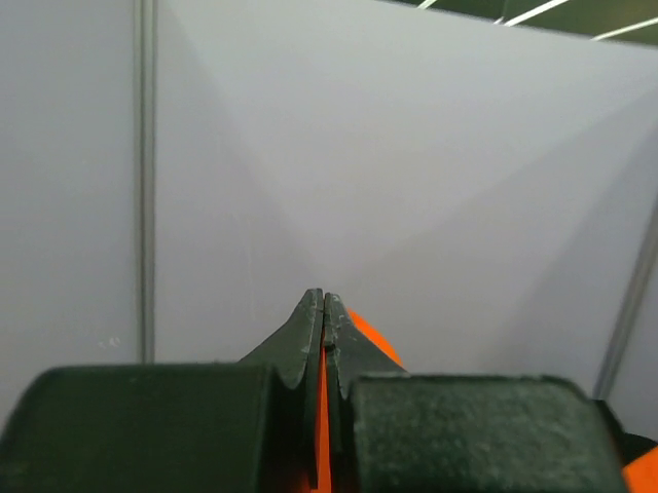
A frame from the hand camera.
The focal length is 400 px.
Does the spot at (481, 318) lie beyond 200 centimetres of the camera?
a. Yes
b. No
b. No
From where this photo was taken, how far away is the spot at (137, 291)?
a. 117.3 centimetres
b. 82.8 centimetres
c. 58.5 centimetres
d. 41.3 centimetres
b. 82.8 centimetres
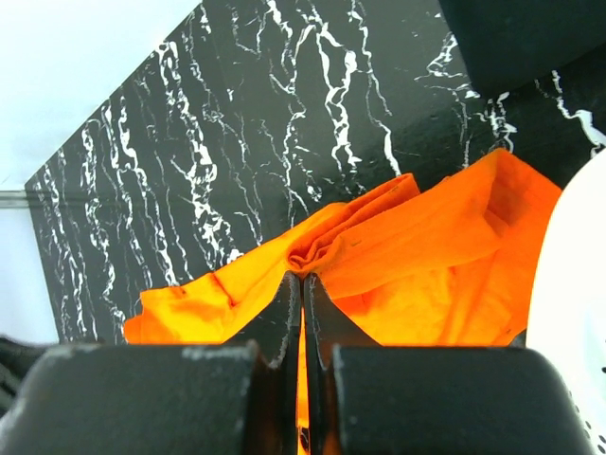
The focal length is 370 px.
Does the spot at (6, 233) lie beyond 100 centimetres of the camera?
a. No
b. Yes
a. No
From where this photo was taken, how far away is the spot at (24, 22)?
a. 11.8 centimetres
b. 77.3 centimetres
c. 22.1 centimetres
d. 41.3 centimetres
d. 41.3 centimetres
